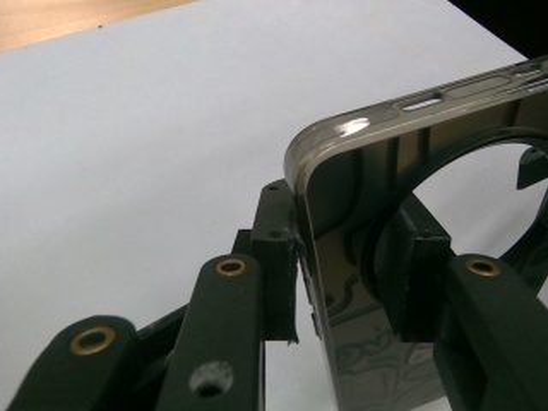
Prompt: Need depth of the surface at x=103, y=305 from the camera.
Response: About 8.3 inches

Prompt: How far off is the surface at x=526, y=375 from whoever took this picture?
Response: About 1.8 inches

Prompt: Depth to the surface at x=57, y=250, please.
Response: About 8.8 inches

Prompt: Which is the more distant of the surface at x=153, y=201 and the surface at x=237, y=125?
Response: The surface at x=237, y=125

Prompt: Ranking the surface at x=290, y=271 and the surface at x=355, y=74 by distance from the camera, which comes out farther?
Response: The surface at x=355, y=74

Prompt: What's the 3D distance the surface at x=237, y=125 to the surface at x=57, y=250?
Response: About 5.9 inches

